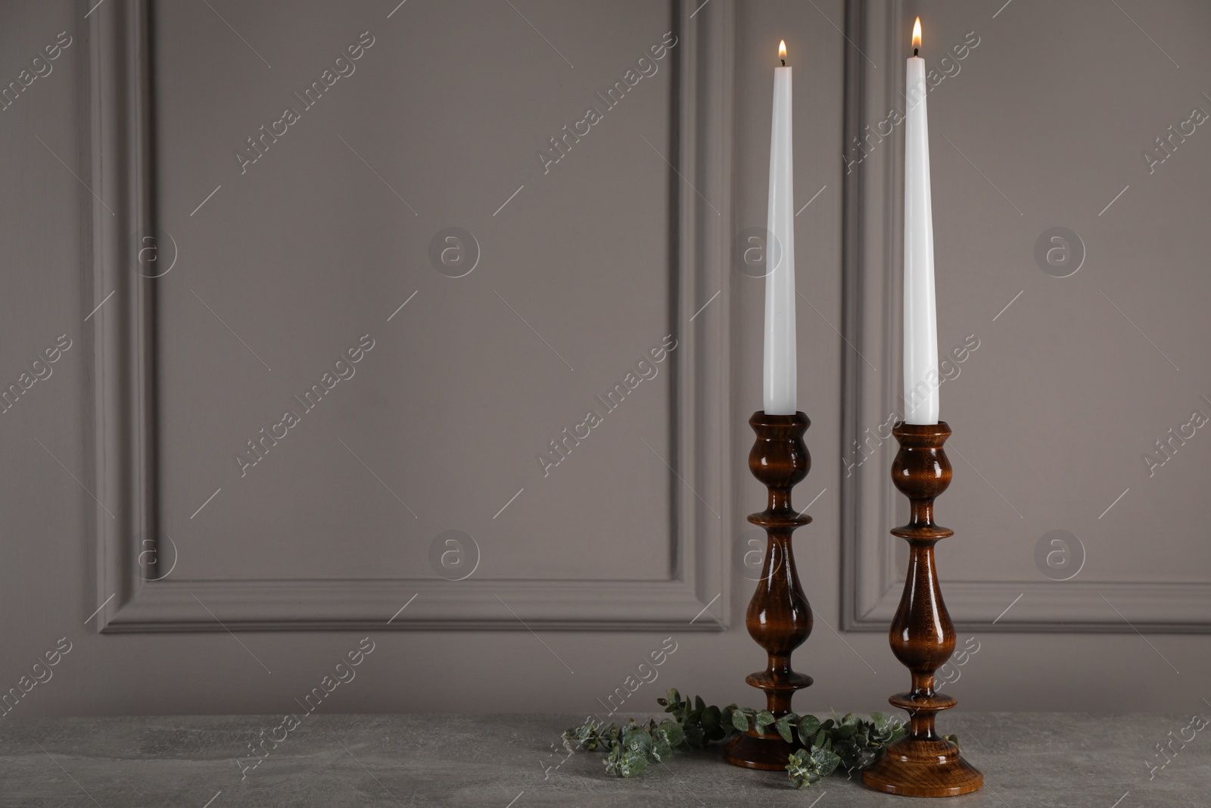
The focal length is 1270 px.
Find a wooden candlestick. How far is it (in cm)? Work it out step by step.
Pixel: (920, 632)
Endpoints: (920, 425), (924, 796)
Apparent size = sqrt((924 - 920)^2 + (796 - 425)^2) = 371 px
Real size: about 24.3 cm
Distance = focal length * real size / apparent size = 1270 * 24.3 / 371 = 83.2 cm
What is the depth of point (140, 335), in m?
1.102
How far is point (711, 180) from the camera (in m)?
1.105
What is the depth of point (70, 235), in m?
1.106
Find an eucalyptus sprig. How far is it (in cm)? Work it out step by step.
Pixel: (726, 722)
Endpoints: (563, 737), (956, 740)
Apparent size = sqrt((956 - 563)^2 + (740 - 737)^2) = 393 px
Real size: about 28.0 cm
Distance = focal length * real size / apparent size = 1270 * 28.0 / 393 = 90.5 cm
